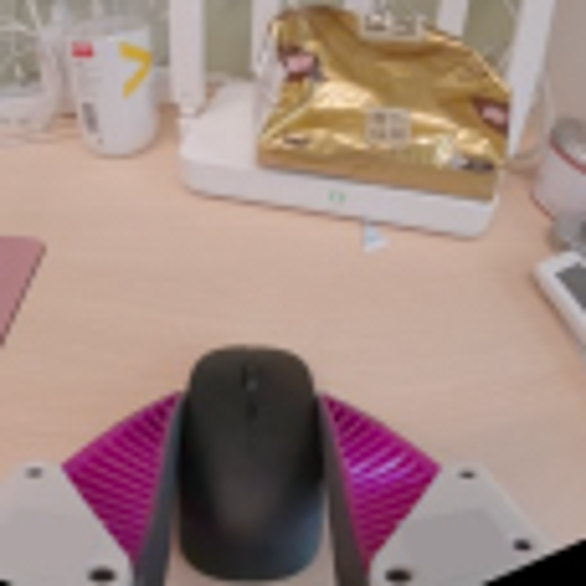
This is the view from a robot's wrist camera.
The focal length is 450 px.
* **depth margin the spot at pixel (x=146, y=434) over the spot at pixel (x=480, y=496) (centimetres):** 3.3
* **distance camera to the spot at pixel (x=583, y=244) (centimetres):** 28.4
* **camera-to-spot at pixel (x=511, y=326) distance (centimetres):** 25.3
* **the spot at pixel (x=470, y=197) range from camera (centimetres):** 27.0
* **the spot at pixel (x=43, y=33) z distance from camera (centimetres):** 29.9
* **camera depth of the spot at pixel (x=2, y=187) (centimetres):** 29.6
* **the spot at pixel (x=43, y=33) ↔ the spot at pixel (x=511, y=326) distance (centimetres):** 43.0
